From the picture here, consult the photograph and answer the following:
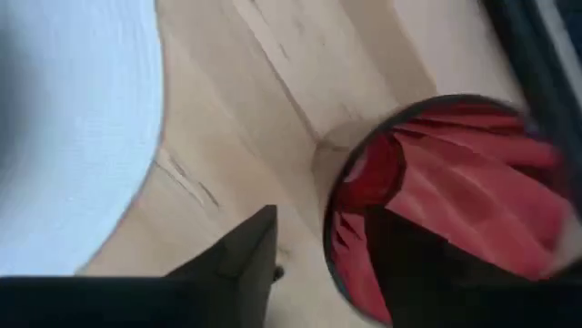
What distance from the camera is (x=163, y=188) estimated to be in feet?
0.679

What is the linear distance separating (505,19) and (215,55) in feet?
0.651

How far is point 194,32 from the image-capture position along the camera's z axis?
0.191 meters

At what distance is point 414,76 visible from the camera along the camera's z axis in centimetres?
20.9

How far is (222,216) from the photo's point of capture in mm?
215

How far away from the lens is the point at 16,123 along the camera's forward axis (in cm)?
18.9

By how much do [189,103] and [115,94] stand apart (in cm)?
4.7

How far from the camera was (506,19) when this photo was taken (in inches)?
7.88

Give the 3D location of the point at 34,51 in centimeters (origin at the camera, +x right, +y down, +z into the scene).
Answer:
(-16.3, -7.2, 18.4)

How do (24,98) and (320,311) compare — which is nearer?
(24,98)

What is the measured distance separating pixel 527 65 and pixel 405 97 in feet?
0.287

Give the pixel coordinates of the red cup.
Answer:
[455,210]

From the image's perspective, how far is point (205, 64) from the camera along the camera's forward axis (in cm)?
19.5

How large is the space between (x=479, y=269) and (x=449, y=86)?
0.186 metres

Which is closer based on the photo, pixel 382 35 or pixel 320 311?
pixel 382 35

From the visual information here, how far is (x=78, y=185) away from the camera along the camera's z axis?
200 mm

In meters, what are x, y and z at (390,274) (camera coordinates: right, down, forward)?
(0.028, 0.031, 0.084)
